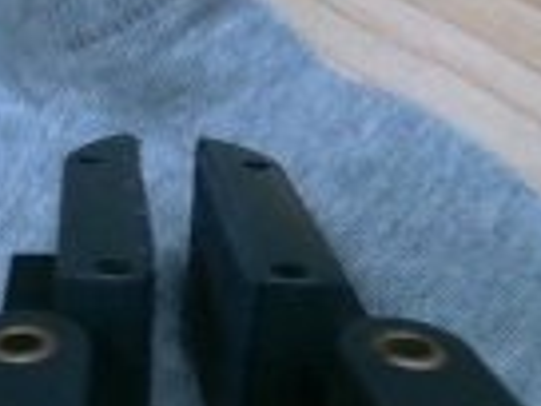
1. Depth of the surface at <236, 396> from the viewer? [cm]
8
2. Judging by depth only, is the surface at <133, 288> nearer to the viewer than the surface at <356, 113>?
Yes
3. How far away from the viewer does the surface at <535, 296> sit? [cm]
12
